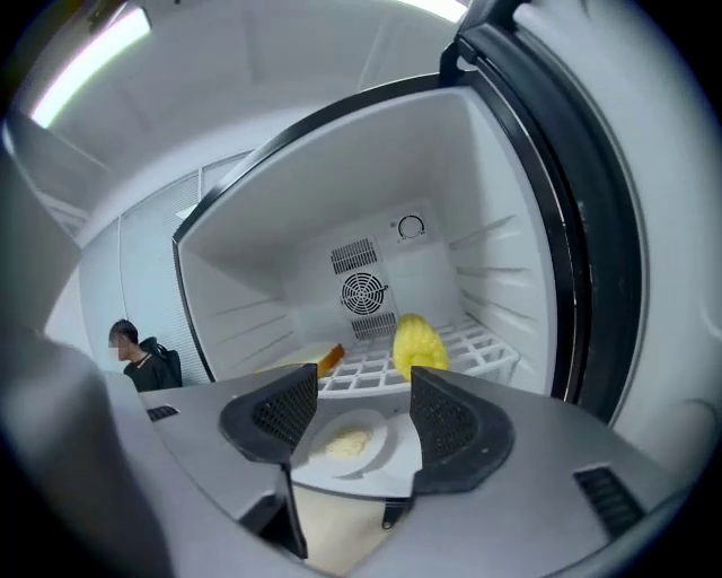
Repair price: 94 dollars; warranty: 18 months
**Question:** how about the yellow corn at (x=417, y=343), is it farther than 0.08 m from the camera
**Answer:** yep

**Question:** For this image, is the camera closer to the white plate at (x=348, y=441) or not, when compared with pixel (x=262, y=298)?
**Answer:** yep

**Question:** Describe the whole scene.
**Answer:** A gripper with dark textured fingers reaches toward an open white fridge with a wire rack and a round vent at the back. A bumpy yellow item and a bread-like piece sit on the rack, and a white plate with pale food is seen between the fingers. To the left, a person in dark clothing is in the background, with bright ceiling lights above.

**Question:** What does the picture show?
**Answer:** A wide-angle view past two dark gripper fingers into a small white fridge holding a bumpy yellow item and a piece of what looks like bread.

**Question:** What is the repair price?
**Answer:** 94 dollars

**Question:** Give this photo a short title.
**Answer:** Gripper at an open fridge

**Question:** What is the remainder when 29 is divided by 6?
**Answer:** The remainder is 5.

